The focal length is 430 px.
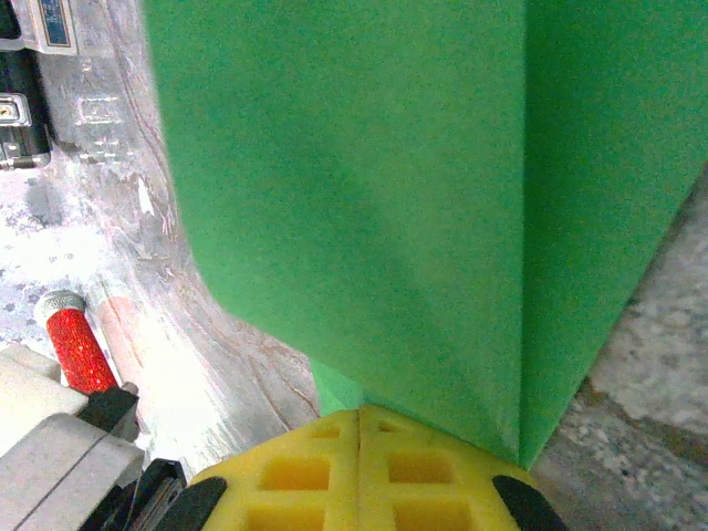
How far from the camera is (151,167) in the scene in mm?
182

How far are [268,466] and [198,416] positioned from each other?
0.171 m

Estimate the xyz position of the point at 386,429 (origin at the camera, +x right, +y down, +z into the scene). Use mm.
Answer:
(6, 31, 81)

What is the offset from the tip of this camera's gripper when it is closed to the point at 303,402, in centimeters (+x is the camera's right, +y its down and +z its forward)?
(-1.6, 0.3, 2.7)

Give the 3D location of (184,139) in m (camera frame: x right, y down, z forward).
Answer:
(-0.053, -0.039, 0.134)

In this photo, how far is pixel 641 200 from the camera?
45 millimetres

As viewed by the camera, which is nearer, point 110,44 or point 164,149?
point 164,149

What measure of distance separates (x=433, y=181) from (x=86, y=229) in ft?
1.301

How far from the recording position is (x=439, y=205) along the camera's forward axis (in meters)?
0.066

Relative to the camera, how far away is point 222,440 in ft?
0.640

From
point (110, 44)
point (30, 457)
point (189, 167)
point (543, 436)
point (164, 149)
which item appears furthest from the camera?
point (110, 44)

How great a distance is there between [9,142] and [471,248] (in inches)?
17.72

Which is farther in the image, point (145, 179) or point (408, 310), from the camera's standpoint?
point (145, 179)

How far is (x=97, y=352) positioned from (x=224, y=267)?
415mm

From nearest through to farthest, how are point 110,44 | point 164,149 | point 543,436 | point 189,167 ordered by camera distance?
point 543,436, point 189,167, point 164,149, point 110,44

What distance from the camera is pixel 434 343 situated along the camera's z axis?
7.4 cm

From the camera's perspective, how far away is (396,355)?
83 mm

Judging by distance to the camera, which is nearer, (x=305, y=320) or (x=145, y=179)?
(x=305, y=320)

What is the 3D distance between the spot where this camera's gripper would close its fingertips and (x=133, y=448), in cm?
5.3

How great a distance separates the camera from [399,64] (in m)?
0.064

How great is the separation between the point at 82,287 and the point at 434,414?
1.799 feet

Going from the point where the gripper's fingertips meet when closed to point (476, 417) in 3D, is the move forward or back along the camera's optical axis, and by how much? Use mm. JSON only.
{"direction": "back", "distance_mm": 22}

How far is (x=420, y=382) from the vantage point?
7.9 centimetres

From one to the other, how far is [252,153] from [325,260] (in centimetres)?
3.4

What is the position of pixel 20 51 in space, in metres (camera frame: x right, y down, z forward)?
(-0.277, -0.178, 0.355)

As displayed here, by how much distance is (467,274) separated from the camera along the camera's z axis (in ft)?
0.214

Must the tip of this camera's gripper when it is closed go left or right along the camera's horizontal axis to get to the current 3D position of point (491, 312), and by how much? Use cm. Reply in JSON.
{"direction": "right", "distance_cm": 1.9}
